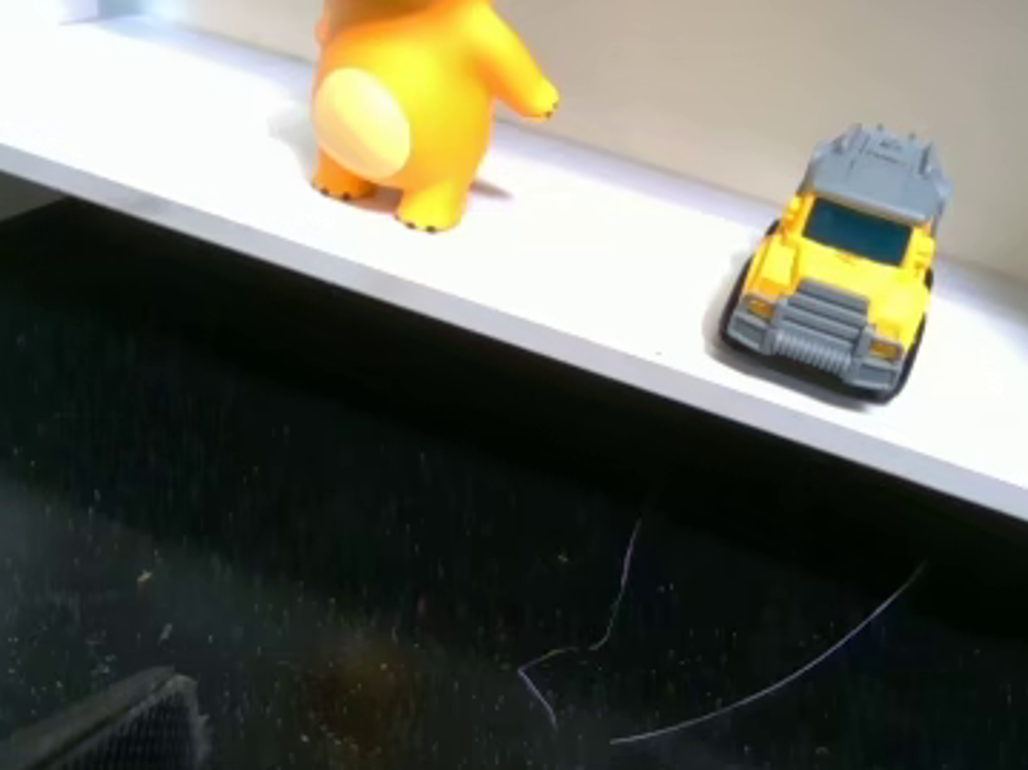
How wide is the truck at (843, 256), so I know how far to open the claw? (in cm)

5.4

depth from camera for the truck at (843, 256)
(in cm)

29.5

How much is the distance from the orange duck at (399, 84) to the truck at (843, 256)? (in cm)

15.9

